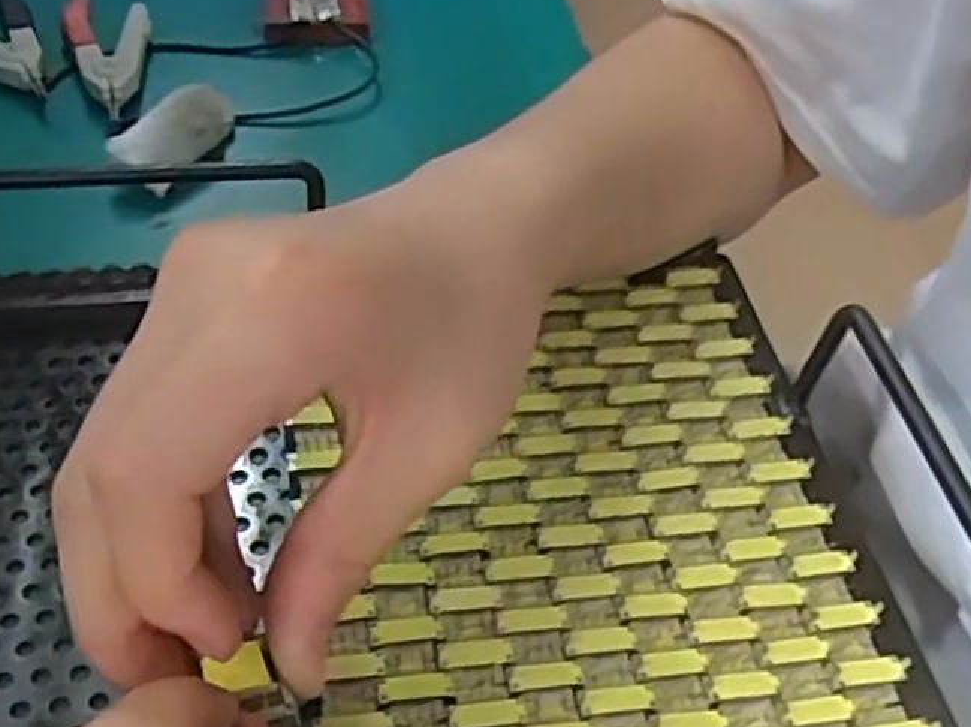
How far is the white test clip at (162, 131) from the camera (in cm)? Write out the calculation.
Edge pixels: (122, 166), (220, 91)
Real size ≈ 5.0 cm
Size in pixels = √((220 − 122)² + (166 − 91)²) = 123 px
Focal length ≈ 1010 px
Distance from the camera = focal length × real size ÷ size in pixels = 1010 × 5.0 ÷ 123 = 41.1 cm
